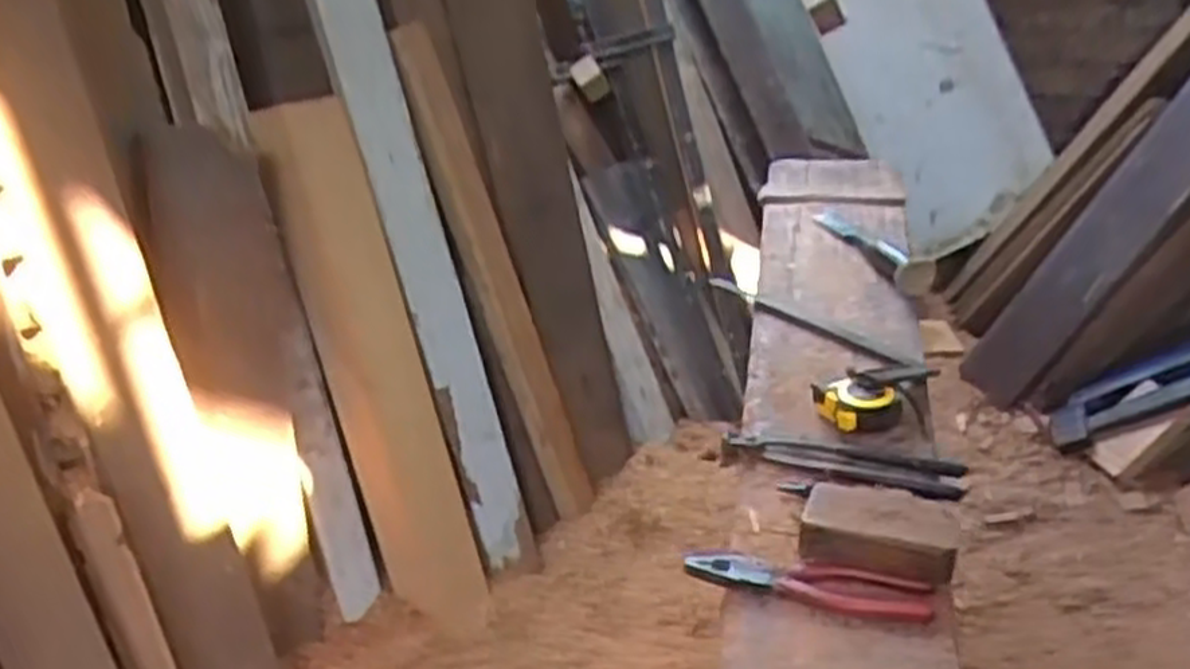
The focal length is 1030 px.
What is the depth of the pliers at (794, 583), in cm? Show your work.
Edge pixels: (682, 559), (933, 608)
Actual span across the line of sight ≈ 21.7 cm
Apparent span = √((933 - 682)² + (608 - 559)²) = 256 px
Depth = focal length · actual span / apparent span = 1030 · 21.7 / 256 = 87.3 cm
